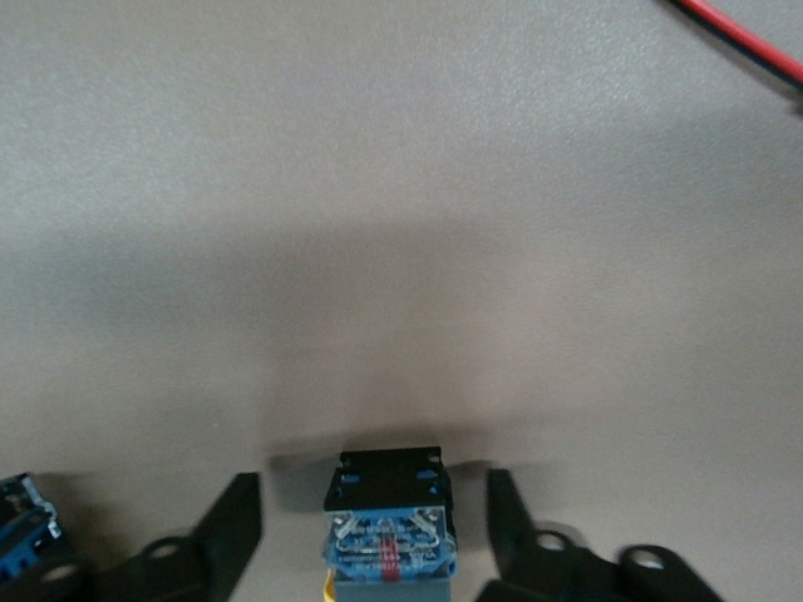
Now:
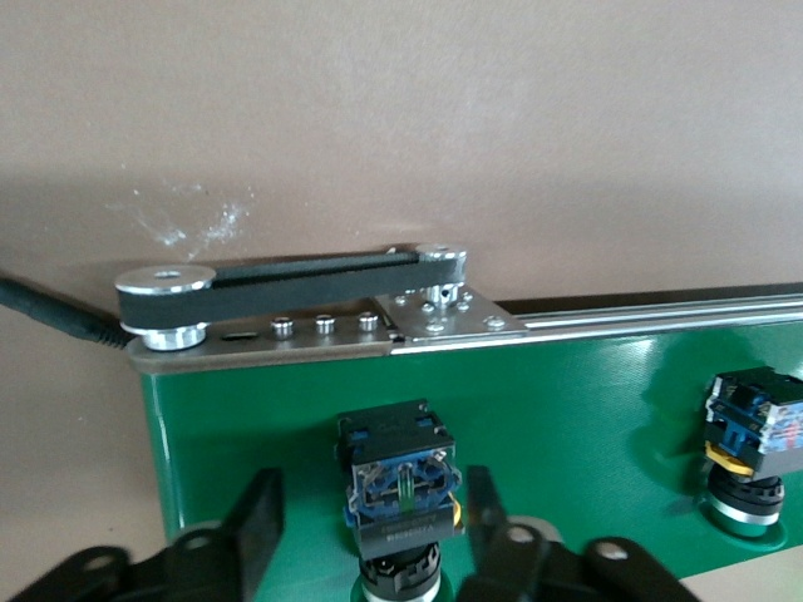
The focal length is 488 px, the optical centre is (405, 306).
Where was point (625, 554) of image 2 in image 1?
on the gripper
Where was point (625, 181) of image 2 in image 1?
out of view
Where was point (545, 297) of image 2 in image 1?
out of view
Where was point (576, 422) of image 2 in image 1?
out of view
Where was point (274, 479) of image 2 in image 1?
on the gripper
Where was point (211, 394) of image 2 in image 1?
out of view
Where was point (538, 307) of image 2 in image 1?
out of view
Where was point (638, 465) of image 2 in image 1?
out of view
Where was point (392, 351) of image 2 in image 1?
out of view
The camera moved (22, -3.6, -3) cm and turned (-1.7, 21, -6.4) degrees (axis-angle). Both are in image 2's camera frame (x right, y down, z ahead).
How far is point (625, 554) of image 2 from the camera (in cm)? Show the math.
Same point in image 1: it moves with the camera, so can't triangulate
Depth by eye ≈ 10.2 cm
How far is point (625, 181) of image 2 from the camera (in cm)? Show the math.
Same point in image 1: out of view, so can't triangulate
Depth by eye ≈ 25.4 cm
